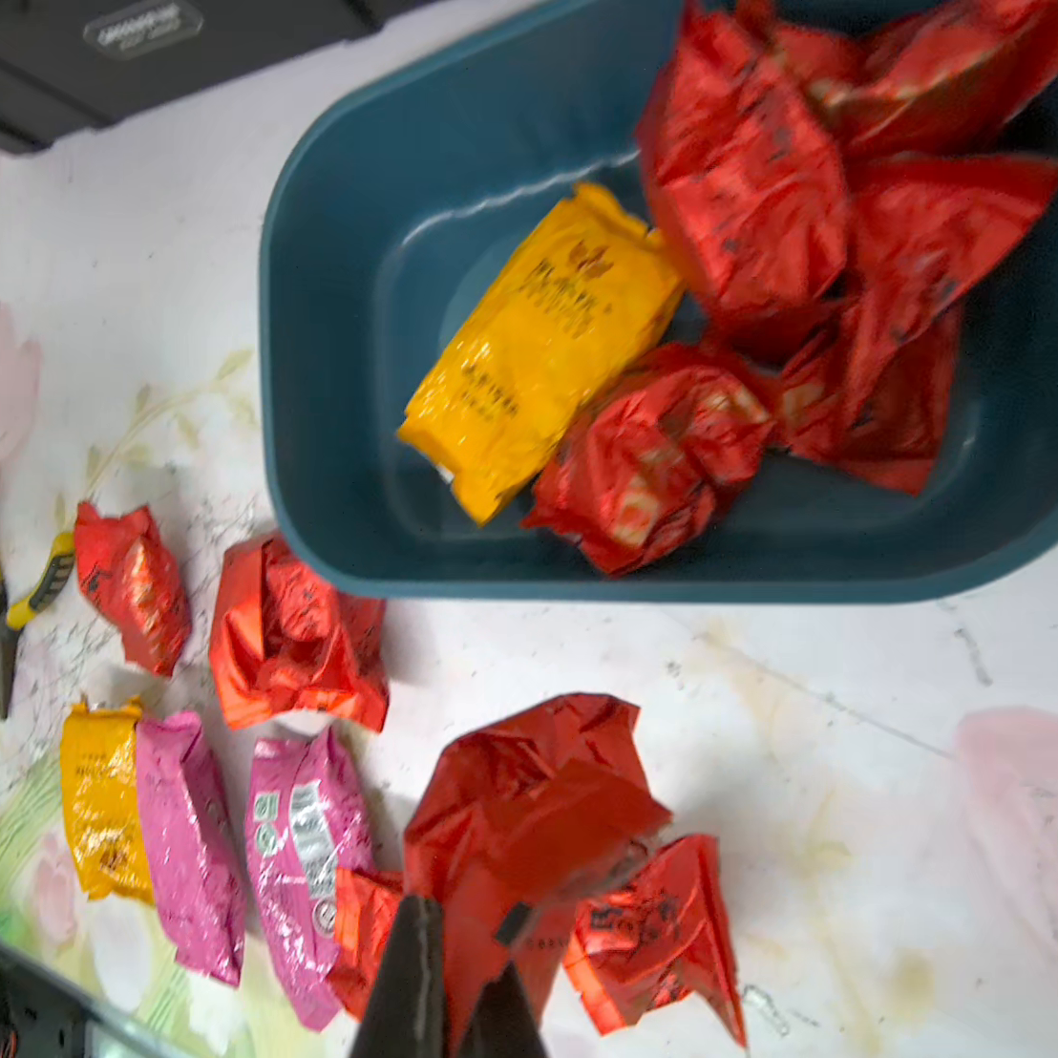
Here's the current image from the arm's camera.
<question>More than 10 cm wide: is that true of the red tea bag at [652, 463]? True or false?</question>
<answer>False.</answer>
